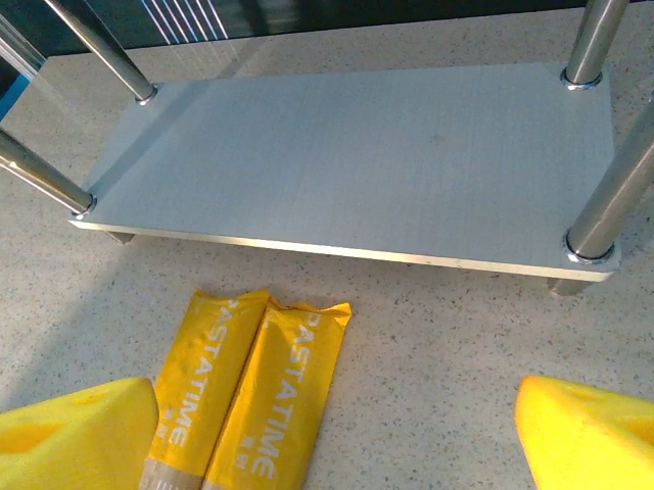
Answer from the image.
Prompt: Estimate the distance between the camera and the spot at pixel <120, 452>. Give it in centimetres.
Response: 7.9cm

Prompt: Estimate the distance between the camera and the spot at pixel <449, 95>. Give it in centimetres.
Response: 35.7cm

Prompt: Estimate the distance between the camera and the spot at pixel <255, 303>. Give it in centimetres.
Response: 35.7cm

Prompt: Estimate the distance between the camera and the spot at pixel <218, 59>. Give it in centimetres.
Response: 58.8cm

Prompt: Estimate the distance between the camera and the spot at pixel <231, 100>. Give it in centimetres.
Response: 43.3cm

